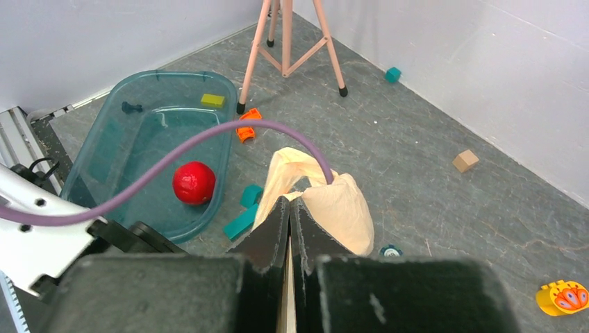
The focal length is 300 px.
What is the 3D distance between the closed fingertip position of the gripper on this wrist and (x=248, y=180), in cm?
44.0

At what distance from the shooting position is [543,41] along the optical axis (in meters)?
0.491

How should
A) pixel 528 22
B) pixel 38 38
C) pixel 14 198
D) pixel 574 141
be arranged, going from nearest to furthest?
pixel 14 198
pixel 528 22
pixel 574 141
pixel 38 38

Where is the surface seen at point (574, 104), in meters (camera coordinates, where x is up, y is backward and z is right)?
(0.107, -0.503, 0.477)

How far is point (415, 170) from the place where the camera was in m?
0.605

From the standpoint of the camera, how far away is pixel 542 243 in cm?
52.9

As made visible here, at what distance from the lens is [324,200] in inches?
7.15

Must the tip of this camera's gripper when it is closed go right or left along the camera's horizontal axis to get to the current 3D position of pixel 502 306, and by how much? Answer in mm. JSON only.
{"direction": "right", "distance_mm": 23}

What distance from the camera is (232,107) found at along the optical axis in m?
0.572

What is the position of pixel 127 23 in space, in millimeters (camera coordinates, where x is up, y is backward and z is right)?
(340, -703, -392)

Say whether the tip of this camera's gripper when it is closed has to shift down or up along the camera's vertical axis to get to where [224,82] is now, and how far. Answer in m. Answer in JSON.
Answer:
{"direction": "up", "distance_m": 0.191}

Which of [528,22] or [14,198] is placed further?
[528,22]

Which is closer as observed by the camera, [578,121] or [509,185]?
[578,121]

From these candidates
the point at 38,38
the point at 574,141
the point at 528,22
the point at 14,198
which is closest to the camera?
the point at 14,198

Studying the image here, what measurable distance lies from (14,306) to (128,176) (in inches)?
9.90

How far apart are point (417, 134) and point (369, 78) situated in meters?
0.198

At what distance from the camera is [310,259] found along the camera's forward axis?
74 millimetres

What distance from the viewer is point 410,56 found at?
0.690 metres

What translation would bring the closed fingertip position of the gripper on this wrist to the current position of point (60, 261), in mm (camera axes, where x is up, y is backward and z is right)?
(-49, -58, -162)

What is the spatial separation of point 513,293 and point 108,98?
31.27 inches

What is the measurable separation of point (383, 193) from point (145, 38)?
0.691 metres

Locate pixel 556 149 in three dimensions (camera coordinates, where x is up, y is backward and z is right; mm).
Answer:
(34, -560, 497)

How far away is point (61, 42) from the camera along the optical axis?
2.102 feet

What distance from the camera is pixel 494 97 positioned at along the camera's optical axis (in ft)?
1.953

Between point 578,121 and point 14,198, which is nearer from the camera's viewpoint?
point 14,198

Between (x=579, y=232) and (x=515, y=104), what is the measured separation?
0.259 metres

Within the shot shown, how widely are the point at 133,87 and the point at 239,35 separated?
13.44 inches
